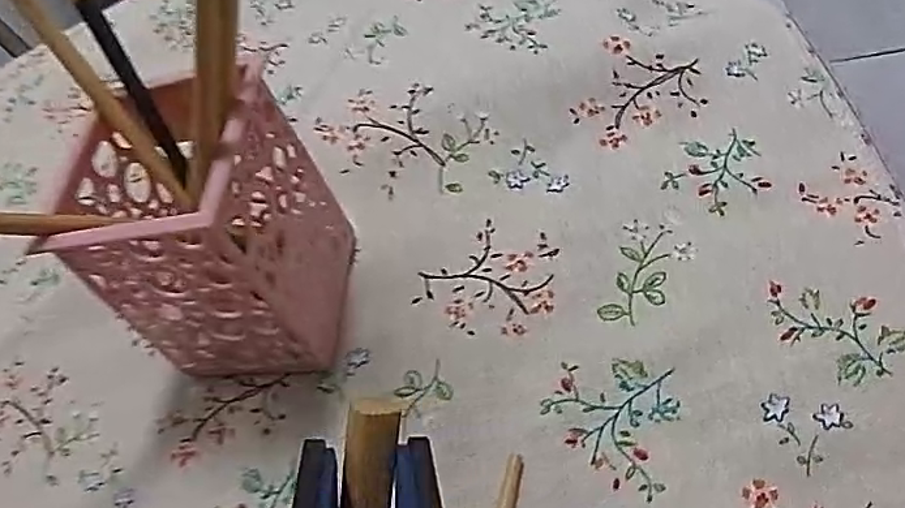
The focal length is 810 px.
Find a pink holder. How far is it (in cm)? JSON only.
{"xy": [239, 283], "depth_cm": 26.4}
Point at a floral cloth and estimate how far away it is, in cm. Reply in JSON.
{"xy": [644, 265], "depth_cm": 28.4}
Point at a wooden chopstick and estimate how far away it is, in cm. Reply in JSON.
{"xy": [80, 70], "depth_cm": 28.7}
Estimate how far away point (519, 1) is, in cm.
37.7
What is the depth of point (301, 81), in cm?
40.1
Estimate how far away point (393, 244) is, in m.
0.333
